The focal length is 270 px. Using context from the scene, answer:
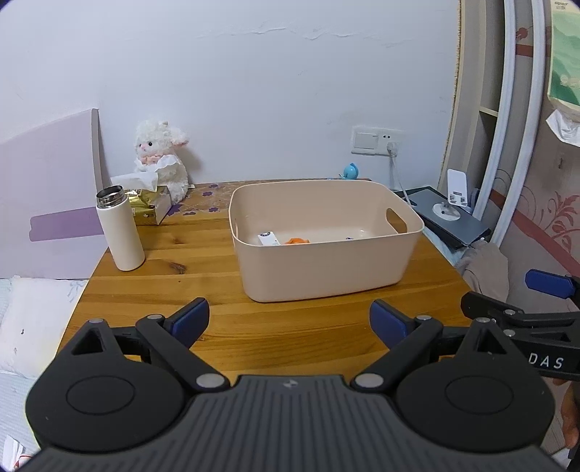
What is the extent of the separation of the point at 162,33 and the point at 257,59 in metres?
0.288

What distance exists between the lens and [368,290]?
427 millimetres

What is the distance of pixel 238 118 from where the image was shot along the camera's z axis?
28.01 inches

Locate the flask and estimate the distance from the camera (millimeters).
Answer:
(120,228), 403 millimeters

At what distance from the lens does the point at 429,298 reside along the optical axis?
419mm

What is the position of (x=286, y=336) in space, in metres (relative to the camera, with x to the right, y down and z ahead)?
(-0.006, 0.140, 0.358)

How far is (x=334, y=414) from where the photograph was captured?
0.158ft

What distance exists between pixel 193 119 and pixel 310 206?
44.3 cm

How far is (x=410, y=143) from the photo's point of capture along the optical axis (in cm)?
83.6

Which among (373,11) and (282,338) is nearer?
(282,338)

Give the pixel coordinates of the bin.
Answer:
[326, 269]

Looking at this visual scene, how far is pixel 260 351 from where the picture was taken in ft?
1.105

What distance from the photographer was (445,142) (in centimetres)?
85.2

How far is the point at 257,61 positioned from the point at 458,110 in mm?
706

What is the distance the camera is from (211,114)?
689mm

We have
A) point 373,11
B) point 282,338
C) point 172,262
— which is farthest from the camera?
point 373,11

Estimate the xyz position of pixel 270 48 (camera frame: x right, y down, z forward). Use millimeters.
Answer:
(-53, -512, 610)

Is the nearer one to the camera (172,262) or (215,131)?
(172,262)

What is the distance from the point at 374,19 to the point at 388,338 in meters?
0.860
